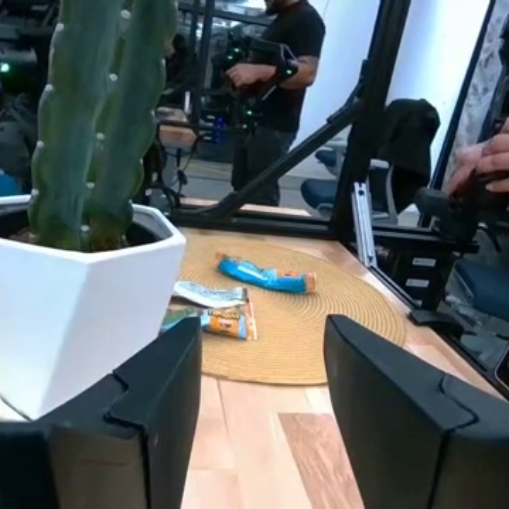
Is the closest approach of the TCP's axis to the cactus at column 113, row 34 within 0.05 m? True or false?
false
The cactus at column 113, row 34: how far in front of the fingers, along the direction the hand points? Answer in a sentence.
I'd say 0.174 m.
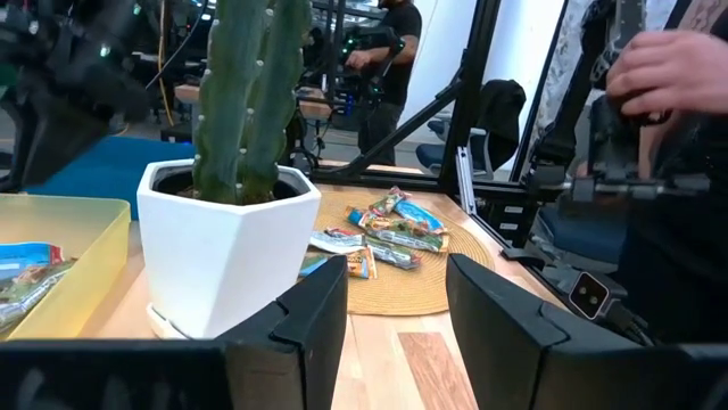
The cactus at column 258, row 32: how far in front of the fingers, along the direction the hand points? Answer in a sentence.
I'd say 0.171 m.
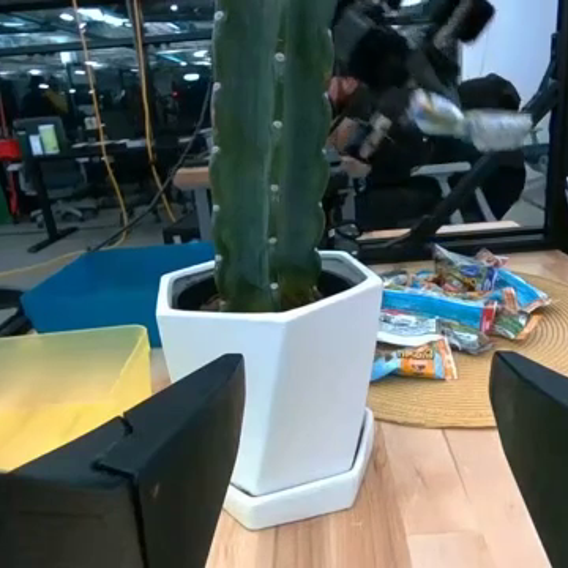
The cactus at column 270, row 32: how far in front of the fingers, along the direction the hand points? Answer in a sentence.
I'd say 0.180 m.
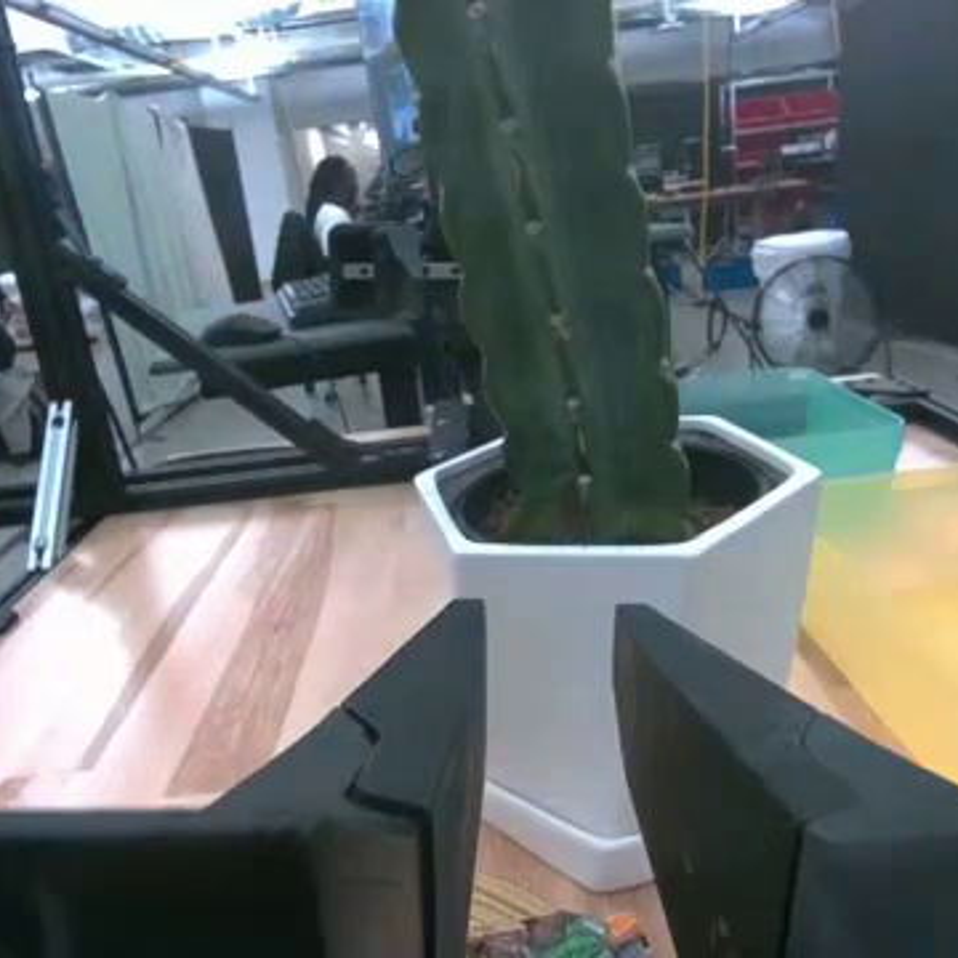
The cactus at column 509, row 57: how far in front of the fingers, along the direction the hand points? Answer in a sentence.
I'd say 0.184 m.
